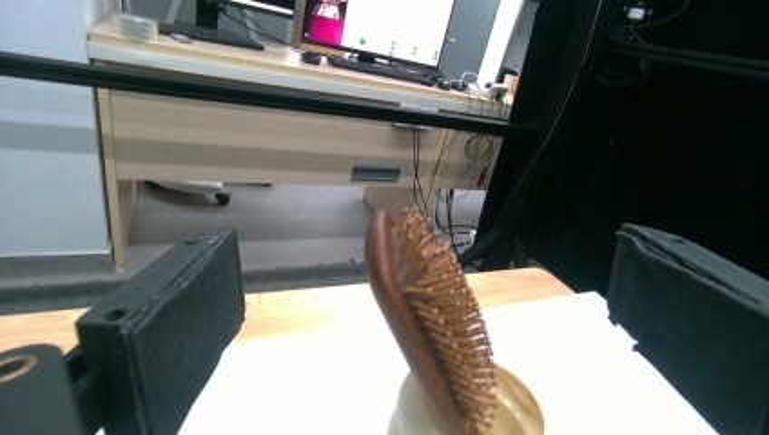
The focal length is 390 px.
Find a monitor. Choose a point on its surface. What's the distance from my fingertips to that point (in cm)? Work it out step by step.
Where the fingertips would meet: pixel (418, 243), depth ≈ 11.4 cm
Monitor: pixel (390, 31), depth ≈ 163.3 cm
Forward = object depth − fingertip depth = 163.3 − 11.4 = 151.9 cm
Right of the fingertips ≈ 1.4 cm
Down from the fingertips ≈ -78.2 cm
Distance = √(forward² + right² + down²) = √(151.9² + 1.4² + (-78.2)²) = 170.9 cm
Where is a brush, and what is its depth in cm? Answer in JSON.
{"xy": [423, 294], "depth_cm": 17.2}
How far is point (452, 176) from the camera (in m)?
1.739
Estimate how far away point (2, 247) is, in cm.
115.3
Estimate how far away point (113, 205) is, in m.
1.233
